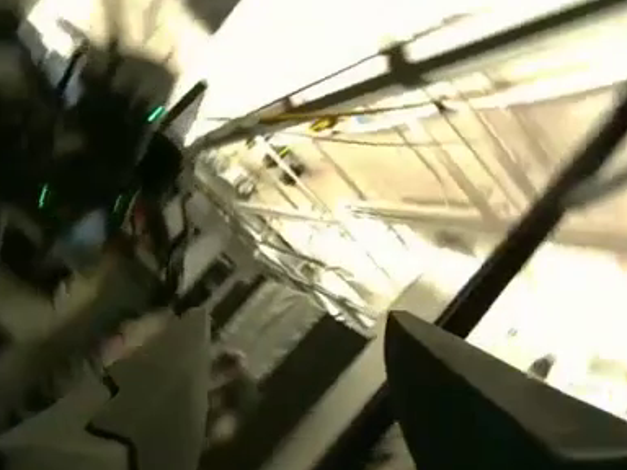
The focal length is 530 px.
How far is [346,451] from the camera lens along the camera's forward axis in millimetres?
610

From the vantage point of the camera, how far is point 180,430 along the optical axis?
7.6 centimetres

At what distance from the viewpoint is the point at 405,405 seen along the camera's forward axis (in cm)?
9.6

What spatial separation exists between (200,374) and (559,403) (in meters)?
0.052

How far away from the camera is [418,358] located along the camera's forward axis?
3.55 inches

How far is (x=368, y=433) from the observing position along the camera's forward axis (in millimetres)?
608

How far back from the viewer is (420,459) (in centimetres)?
9.0

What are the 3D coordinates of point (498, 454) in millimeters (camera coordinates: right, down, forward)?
(23, 28, 69)

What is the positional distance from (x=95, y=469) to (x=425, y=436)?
0.191ft

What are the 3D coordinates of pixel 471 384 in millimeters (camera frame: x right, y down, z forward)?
(21, 21, 75)

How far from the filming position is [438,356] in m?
0.085

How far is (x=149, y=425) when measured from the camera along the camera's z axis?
62 mm

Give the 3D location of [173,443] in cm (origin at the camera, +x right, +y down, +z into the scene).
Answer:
(-2.0, 3.0, 7.3)

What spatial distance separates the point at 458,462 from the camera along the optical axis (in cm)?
7.9
